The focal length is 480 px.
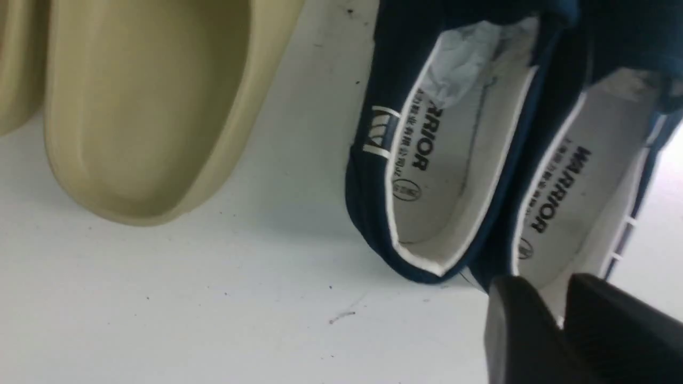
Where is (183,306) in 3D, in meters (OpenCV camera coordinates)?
(-0.091, 0.063, 0.280)

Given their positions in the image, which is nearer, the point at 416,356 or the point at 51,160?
the point at 51,160

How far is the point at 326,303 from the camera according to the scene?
288 mm

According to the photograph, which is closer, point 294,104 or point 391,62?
point 391,62

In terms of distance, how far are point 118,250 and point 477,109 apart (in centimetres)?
21.6

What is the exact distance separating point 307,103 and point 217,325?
139 mm

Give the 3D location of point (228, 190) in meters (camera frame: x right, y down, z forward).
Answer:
(-0.063, -0.003, 0.270)

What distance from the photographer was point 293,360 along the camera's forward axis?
0.294 metres

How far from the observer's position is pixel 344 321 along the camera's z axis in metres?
0.292

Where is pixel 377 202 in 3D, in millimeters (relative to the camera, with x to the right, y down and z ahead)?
(16, 2, 210)

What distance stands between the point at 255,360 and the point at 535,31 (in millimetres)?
233

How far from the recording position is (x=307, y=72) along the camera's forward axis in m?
0.263

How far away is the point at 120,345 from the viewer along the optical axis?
0.282 m

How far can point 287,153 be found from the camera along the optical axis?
0.270m

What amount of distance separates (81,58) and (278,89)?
9.4 centimetres

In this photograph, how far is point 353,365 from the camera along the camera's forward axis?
0.298 metres

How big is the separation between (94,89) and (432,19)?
0.157 m

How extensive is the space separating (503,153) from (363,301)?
0.405 ft

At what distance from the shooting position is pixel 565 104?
0.222 m

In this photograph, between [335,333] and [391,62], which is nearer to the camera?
[391,62]

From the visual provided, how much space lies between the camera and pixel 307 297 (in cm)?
28.7
